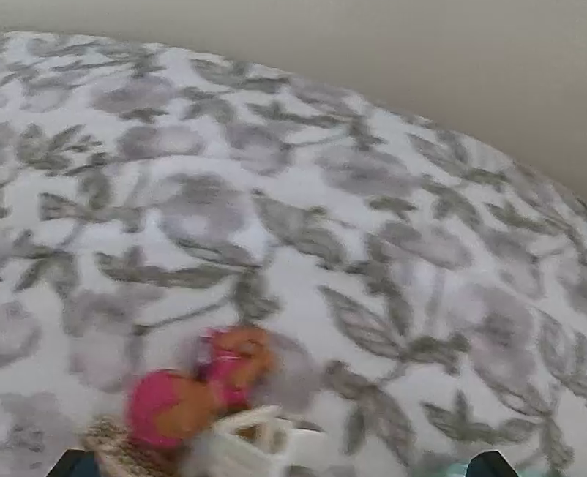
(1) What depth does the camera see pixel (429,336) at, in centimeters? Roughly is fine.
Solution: 27 centimeters
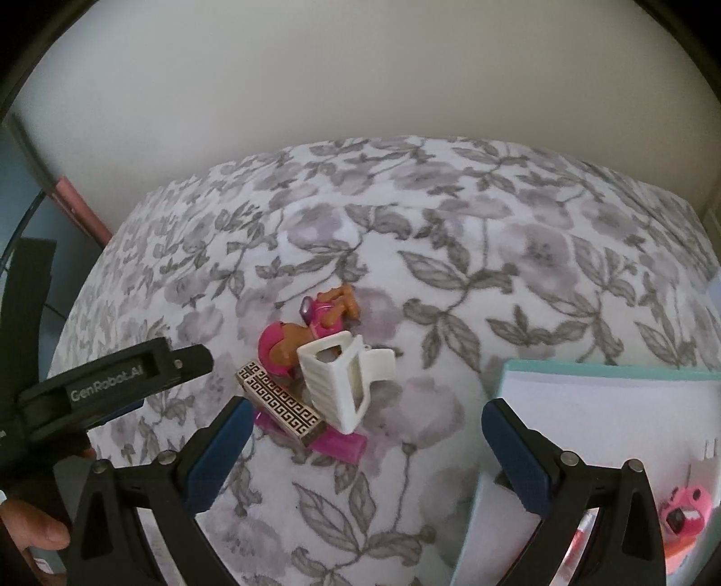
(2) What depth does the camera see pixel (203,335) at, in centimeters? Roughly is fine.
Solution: 24 centimeters
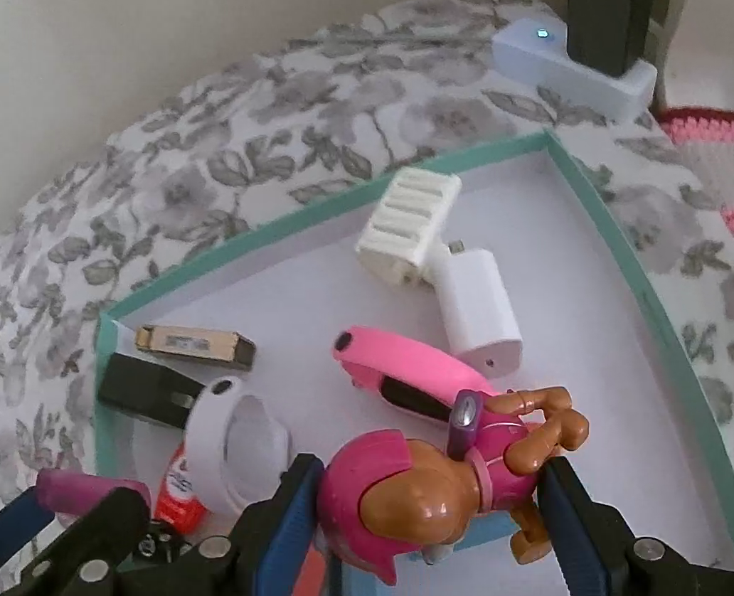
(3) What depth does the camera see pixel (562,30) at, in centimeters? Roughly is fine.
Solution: 25 centimeters
